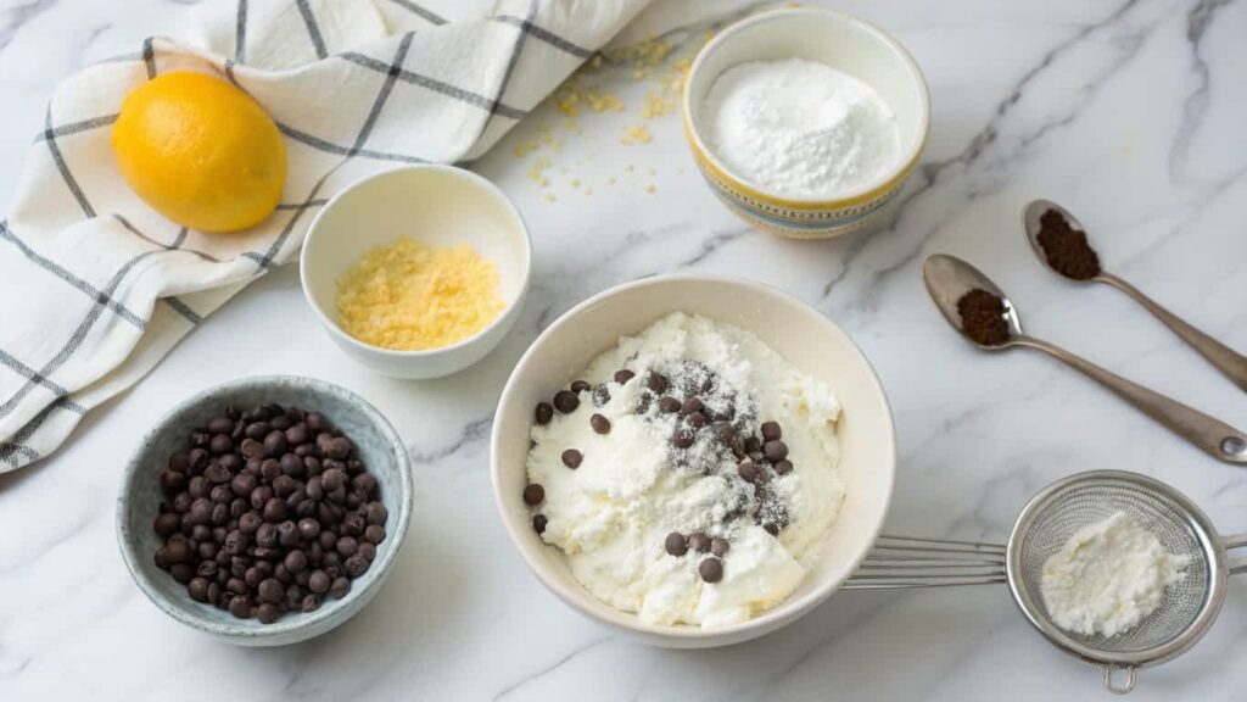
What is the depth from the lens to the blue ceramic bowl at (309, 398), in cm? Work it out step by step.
Edges: (116, 510), (411, 510)
True size across the line of sight ≈ 12.6 cm
Apparent size = 411 - 116 = 295 px
Focal length ≈ 1650 px
Depth = focal length × true size / apparent size = 1650 × 12.6 / 295 = 70.5 cm
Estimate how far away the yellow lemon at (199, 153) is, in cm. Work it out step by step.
Edges: (112, 152), (288, 153)
True size across the line of sight ≈ 8.2 cm
Apparent size = √((288 - 112)² + (153 - 152)²) = 176 px
Depth = focal length × true size / apparent size = 1650 × 8.2 / 176 = 76.9 cm
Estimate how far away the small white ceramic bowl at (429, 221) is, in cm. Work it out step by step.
Edges: (299, 271), (531, 271)
True size across the line of sight ≈ 11.2 cm
Apparent size = 531 - 299 = 232 px
Depth = focal length × true size / apparent size = 1650 × 11.2 / 232 = 79.7 cm
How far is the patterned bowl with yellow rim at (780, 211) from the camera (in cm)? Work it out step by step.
Edges: (682, 122), (930, 122)
True size across the line of sight ≈ 11.8 cm
Apparent size = 930 - 682 = 248 px
Depth = focal length × true size / apparent size = 1650 × 11.8 / 248 = 78.5 cm
